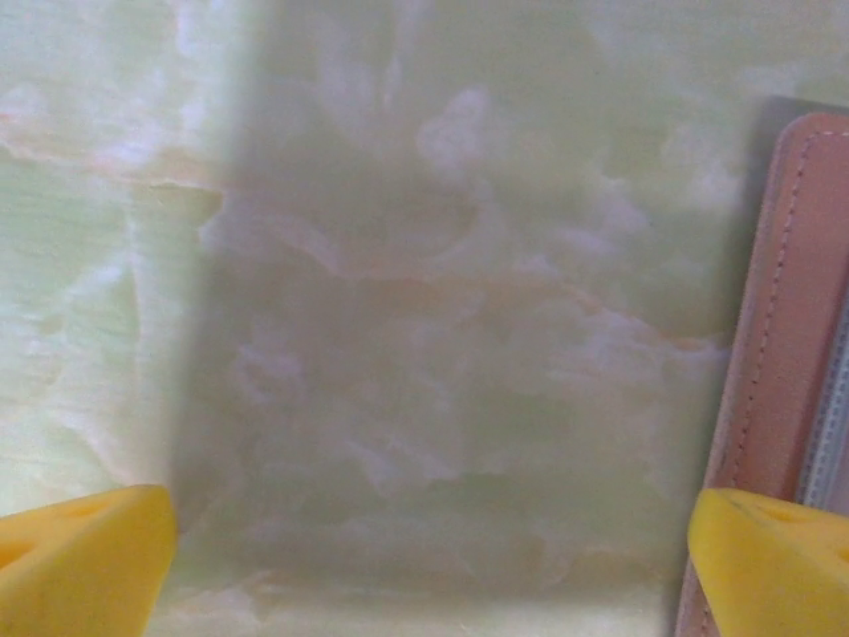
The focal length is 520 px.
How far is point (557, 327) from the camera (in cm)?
9.3
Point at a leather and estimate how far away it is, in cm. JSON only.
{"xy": [797, 279], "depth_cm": 9.4}
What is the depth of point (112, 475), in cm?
9.4
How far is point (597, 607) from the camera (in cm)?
10.0
